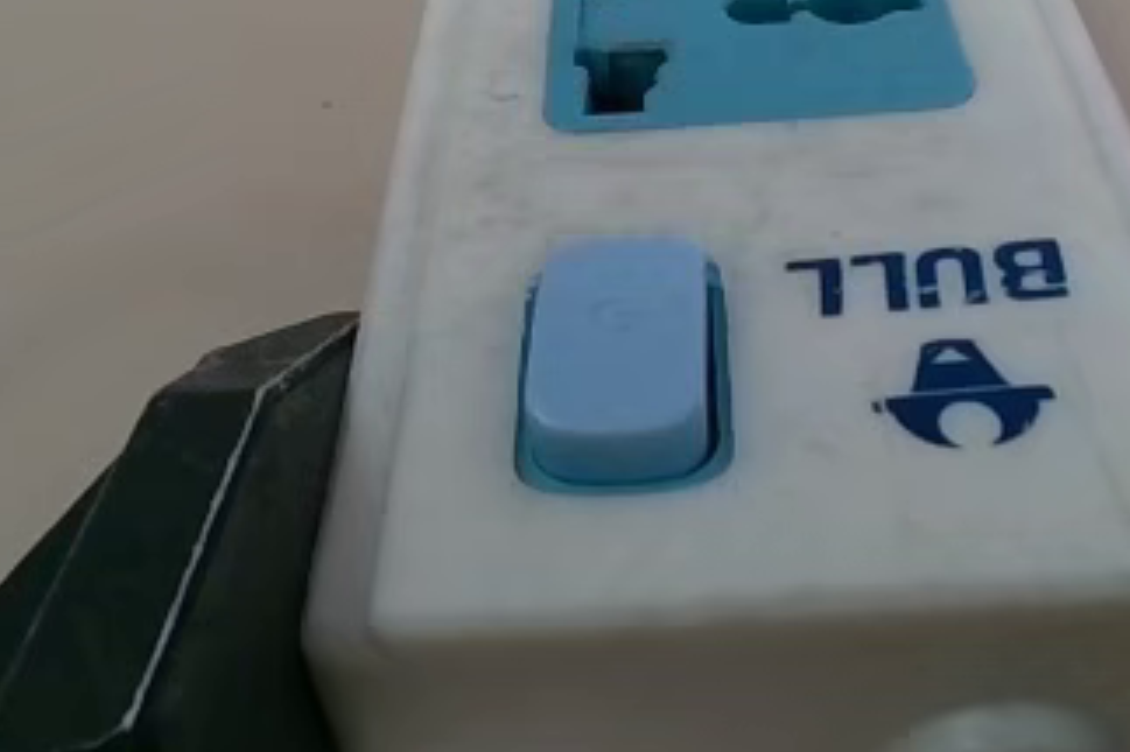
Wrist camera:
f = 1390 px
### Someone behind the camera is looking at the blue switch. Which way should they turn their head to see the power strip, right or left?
right

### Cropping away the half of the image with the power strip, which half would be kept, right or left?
left

